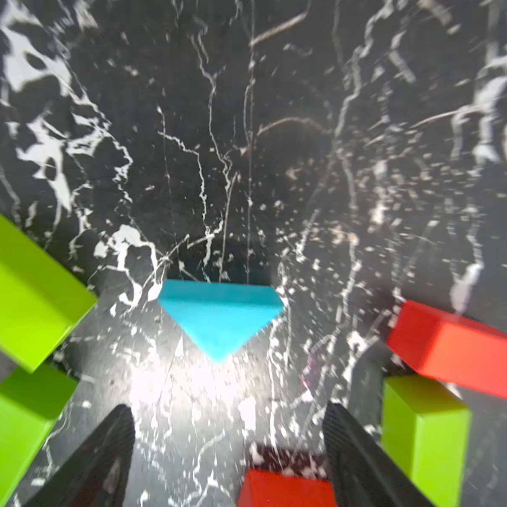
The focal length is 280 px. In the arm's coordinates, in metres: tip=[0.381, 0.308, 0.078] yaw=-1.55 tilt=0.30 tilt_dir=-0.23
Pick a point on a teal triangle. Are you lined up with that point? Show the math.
Teal triangle: pixel (218, 316)
Where the gripper would land: (228, 362)
Error right in the image ≈ -0.006 m
Error up in the image ≈ 0.022 m
Image right, in the arm's axes = (cos(yaw), sin(yaw)) = (cos(-1.55), sin(-1.55)) = (0.021, -1.000)
Image up, in the arm's axes = (-sin(yaw), cos(yaw)) = (1.000, 0.021)
Move = error right × image right + error up × image up = -0.006 × (0.021, -1.000) + 0.022 × (1.000, 0.021) = (0.022, 0.006) m
Goal = tip + move = (0.381, 0.308) + (0.022, 0.006) = (0.403, 0.314) m
Length of the move = √(0.022² + 0.006²) = 0.023 m
Lined up (within 0.02 m)? 0.023 ≥ 0.02, so no
